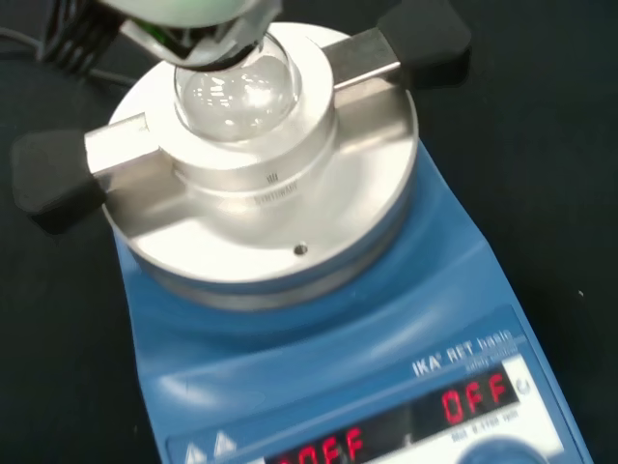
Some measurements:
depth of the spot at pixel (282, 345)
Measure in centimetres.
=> approximately 26.0 cm
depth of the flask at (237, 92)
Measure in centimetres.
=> approximately 21.6 cm
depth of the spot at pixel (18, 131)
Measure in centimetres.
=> approximately 39.9 cm
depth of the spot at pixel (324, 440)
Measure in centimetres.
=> approximately 24.0 cm
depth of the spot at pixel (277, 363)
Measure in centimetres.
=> approximately 25.6 cm
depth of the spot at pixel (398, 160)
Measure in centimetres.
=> approximately 25.5 cm
